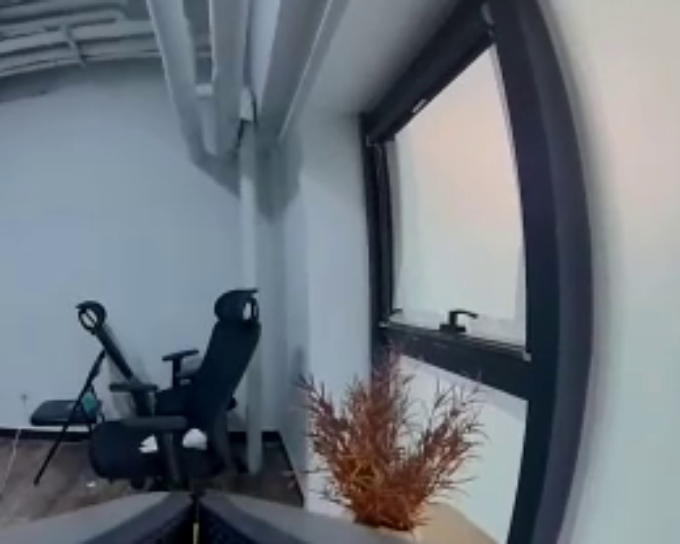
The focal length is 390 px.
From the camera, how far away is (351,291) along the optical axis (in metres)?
1.64

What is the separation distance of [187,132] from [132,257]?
0.95m

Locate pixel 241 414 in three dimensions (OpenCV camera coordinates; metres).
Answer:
(-0.648, 1.003, 2.602)

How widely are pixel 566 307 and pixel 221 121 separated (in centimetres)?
178.1

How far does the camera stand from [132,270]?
93.90 inches

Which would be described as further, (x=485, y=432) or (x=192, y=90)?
(x=192, y=90)

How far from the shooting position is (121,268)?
2.37 meters

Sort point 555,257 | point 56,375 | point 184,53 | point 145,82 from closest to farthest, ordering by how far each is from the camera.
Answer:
point 555,257 → point 184,53 → point 56,375 → point 145,82

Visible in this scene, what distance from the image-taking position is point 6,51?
5.818 ft

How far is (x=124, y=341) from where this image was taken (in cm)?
234.8

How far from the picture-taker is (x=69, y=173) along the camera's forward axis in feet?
7.48

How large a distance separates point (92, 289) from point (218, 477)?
1508mm

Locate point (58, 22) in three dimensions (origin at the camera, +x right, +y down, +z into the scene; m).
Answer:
(-1.634, -1.676, 1.873)

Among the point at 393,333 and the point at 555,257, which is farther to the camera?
the point at 393,333

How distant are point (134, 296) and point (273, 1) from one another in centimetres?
196.2

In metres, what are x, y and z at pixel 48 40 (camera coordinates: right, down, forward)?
(-1.699, -1.550, 1.860)

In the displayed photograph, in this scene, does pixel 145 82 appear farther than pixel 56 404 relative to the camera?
Yes

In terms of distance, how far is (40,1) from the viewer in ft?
5.99

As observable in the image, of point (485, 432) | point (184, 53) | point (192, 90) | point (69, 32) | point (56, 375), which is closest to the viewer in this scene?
point (485, 432)

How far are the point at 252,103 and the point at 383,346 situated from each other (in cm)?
151.4

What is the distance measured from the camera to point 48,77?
7.429 feet

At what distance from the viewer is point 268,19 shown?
141.2 cm

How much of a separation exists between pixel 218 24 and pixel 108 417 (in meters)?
2.31
